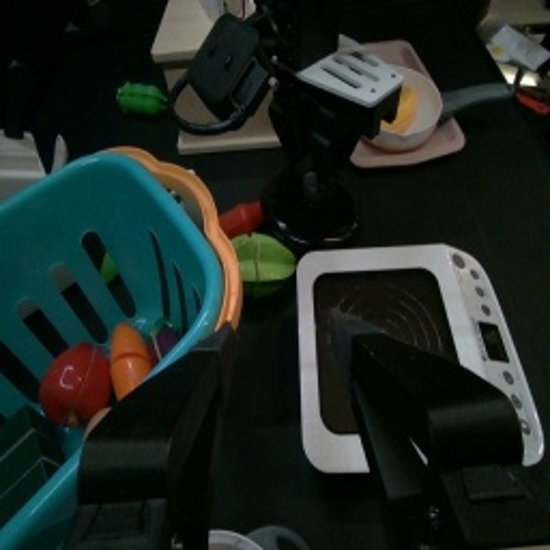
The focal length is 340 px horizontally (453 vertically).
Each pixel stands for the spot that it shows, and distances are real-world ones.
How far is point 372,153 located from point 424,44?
0.229 metres

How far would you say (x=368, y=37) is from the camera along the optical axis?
1.785 ft

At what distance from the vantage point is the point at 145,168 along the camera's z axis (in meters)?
0.256

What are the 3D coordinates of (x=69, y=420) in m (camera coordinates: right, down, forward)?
(-0.162, 0.084, 0.263)

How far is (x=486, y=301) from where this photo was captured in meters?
0.295

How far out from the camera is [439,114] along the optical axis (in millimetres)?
404

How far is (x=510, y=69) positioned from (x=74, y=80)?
103.7 centimetres

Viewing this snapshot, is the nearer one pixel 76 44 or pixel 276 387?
pixel 276 387

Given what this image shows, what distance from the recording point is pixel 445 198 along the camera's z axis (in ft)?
1.232

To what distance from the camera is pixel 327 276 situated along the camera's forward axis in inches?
12.46

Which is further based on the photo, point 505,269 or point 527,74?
point 527,74

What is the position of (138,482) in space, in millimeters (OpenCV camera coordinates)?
(-28, 31, 68)

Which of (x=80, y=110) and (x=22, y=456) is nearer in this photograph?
(x=22, y=456)

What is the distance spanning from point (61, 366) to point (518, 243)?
43.1 cm

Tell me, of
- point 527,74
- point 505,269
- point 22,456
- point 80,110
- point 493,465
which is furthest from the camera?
point 527,74

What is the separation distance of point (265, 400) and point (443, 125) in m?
0.345

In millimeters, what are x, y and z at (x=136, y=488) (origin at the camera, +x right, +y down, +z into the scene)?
(-29, 32, 68)

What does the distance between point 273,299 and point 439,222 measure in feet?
0.624

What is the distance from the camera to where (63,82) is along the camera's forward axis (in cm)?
55.7

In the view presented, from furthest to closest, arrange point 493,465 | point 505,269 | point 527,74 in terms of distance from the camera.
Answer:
point 527,74 → point 505,269 → point 493,465

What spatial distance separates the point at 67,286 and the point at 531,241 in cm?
48.5

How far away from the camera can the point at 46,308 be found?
284 mm

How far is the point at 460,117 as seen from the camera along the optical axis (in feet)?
1.432
